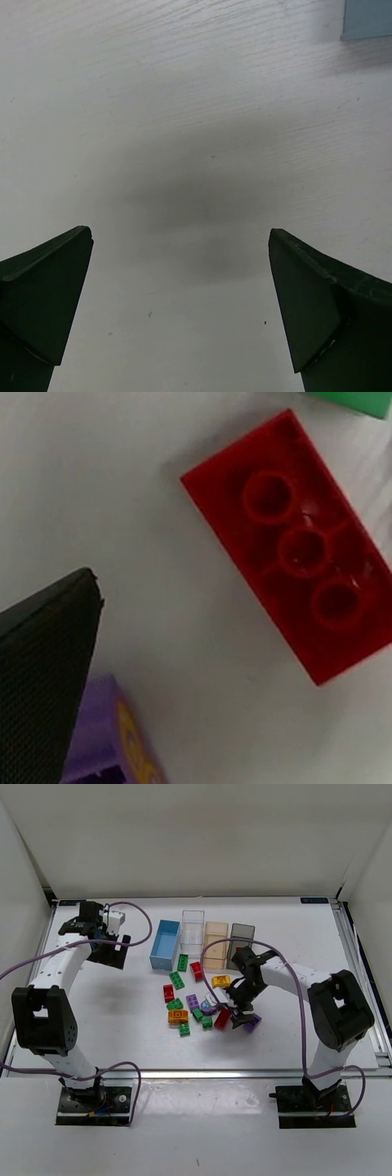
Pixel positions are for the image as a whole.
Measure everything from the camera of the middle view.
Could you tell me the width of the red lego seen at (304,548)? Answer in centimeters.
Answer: 3.1 centimeters
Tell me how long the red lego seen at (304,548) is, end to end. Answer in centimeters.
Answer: 6.3 centimeters
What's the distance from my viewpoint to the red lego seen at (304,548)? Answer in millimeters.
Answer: 158 millimeters
